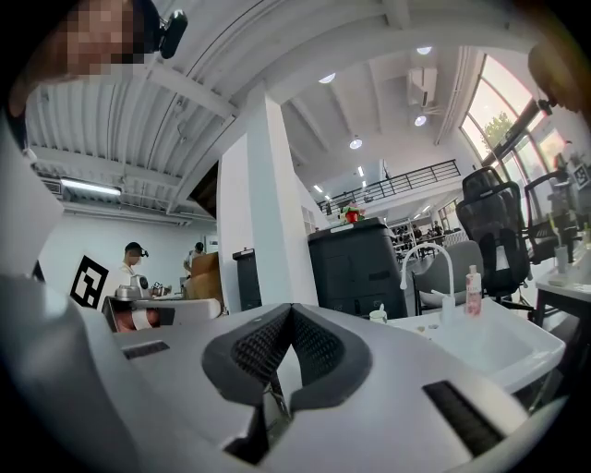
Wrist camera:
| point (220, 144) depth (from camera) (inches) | 57 |
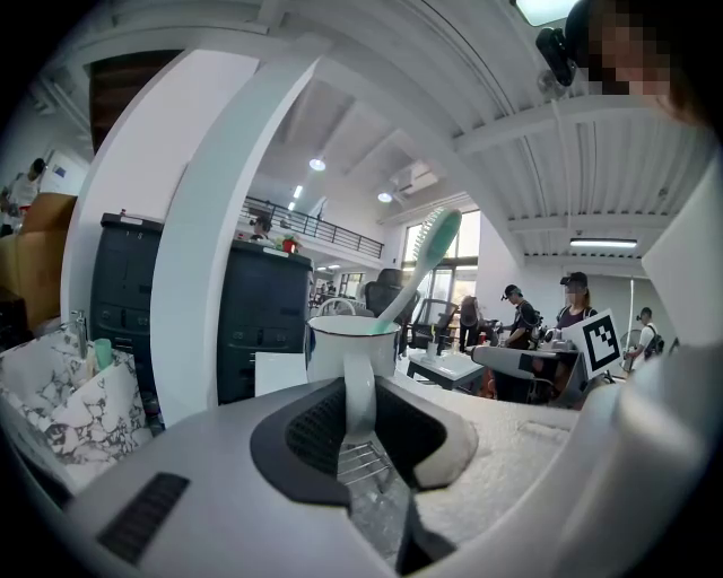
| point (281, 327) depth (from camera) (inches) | 35 |
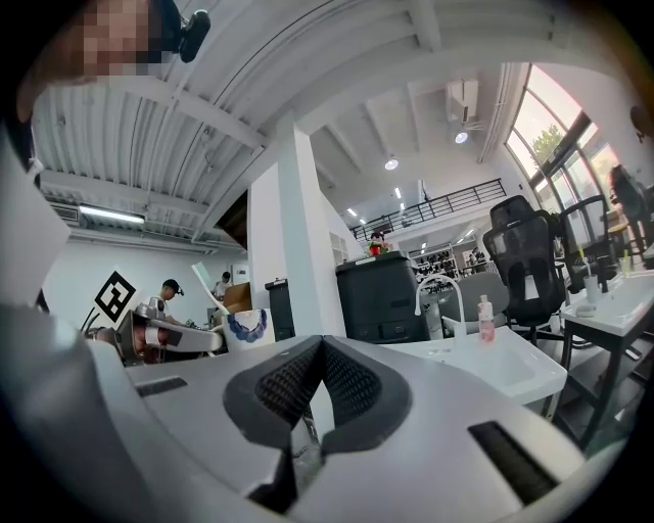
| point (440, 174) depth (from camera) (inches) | 183 |
